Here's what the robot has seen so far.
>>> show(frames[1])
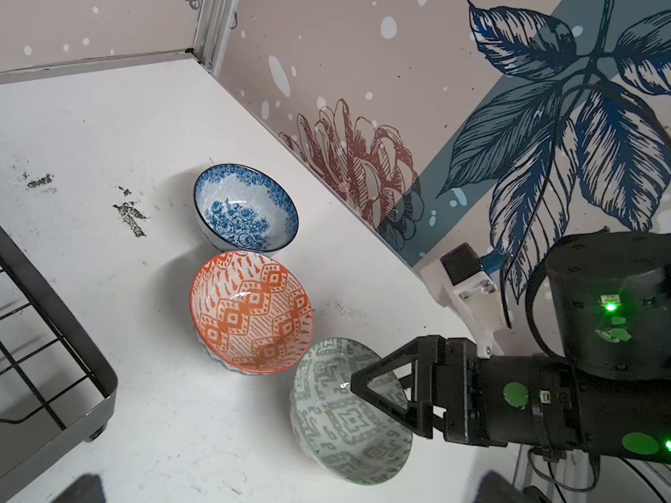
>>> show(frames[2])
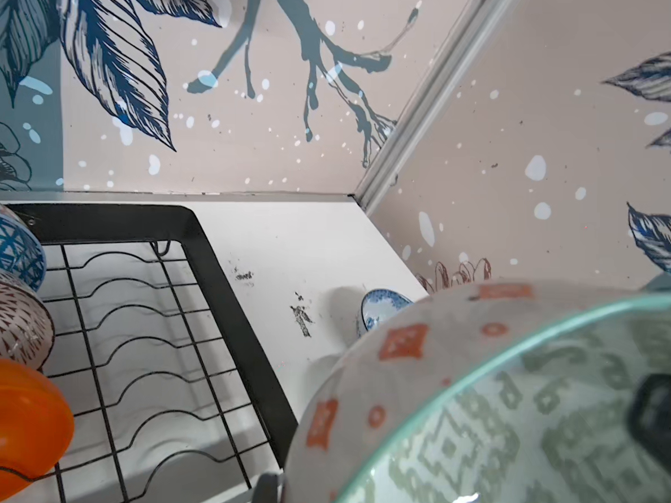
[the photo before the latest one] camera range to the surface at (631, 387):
9.2 in.
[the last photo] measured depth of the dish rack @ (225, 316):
14.7 in.
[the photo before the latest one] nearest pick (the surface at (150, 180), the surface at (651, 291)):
The surface at (651, 291).
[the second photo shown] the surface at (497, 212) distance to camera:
26.6 in.
